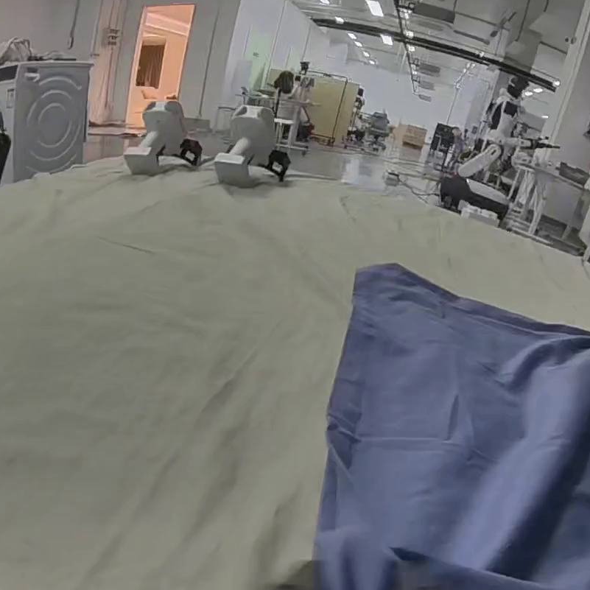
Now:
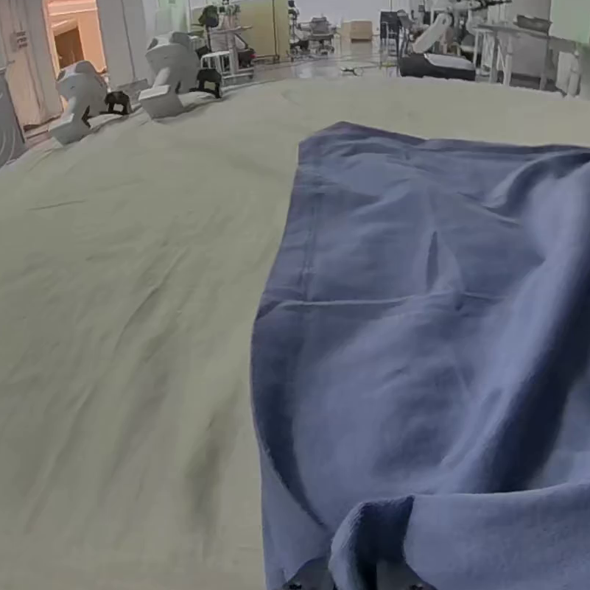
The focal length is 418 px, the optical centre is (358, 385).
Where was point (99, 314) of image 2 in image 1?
[177, 385]
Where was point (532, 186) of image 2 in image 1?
[537, 367]
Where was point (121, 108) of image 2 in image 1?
[192, 157]
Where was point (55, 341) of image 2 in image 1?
[135, 395]
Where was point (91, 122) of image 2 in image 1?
[162, 160]
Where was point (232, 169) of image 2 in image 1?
[295, 277]
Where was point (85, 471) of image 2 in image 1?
[166, 522]
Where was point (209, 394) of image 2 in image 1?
[275, 490]
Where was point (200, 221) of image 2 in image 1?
[268, 325]
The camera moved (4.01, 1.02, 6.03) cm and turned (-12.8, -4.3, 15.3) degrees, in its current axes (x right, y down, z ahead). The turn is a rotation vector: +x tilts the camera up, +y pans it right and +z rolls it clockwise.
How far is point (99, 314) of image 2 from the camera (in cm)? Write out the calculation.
Same point in image 1: (177, 385)
Lens distortion: too large to triangulate
Estimated depth ≈ 19.8 cm
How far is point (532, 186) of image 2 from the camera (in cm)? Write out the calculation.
Same point in image 1: (537, 367)
Lens distortion: too large to triangulate
Estimated depth ≈ 28.4 cm
